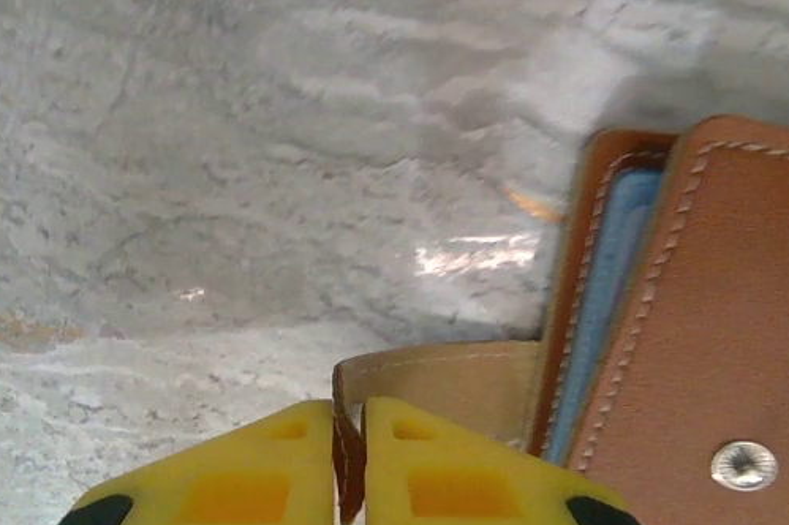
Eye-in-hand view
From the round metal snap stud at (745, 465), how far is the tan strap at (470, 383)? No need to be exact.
2 inches
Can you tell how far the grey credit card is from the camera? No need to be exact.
Somewhere near 4 inches.
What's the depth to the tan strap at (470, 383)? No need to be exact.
Approximately 4 inches.
